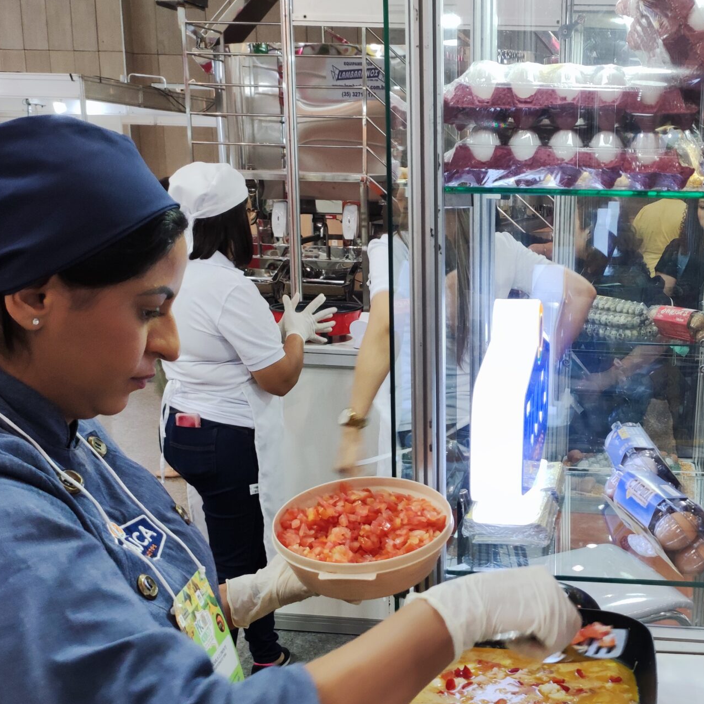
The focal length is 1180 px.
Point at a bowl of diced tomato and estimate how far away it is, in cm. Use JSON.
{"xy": [363, 536], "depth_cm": 132.5}
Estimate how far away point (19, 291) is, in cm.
100.3
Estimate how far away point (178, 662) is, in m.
0.91
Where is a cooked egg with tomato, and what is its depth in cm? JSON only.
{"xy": [525, 700], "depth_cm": 132.6}
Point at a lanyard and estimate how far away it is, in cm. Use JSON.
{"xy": [79, 483], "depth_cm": 108.7}
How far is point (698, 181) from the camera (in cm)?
141.0
